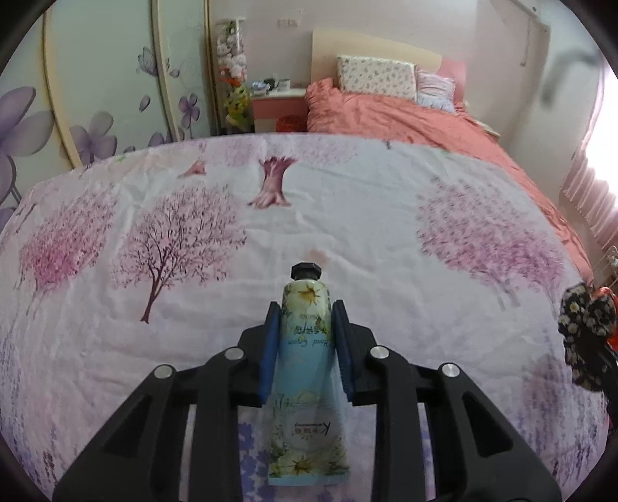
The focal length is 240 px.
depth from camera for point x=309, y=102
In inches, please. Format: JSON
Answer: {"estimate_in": 51.6}
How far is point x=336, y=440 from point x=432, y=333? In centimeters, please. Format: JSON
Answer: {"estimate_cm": 9.3}
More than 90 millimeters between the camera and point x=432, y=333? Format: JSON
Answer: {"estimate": true}
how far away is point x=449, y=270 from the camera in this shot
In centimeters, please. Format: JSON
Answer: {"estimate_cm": 16.5}
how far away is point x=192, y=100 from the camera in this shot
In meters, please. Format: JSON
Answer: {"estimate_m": 1.320}
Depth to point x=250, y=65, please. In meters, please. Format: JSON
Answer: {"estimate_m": 1.500}
